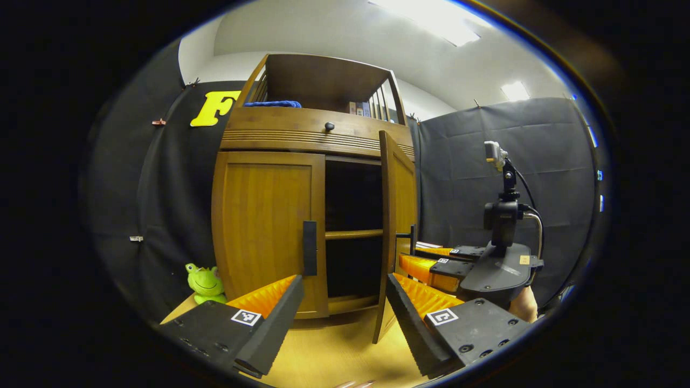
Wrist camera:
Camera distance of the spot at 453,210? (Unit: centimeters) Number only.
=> 108
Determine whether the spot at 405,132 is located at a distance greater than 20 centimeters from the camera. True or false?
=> true
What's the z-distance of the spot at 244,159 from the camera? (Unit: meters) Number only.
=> 0.36
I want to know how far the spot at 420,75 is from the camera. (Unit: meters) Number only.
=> 1.77
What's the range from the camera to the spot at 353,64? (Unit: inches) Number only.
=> 24
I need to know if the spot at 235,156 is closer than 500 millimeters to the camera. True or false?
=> true
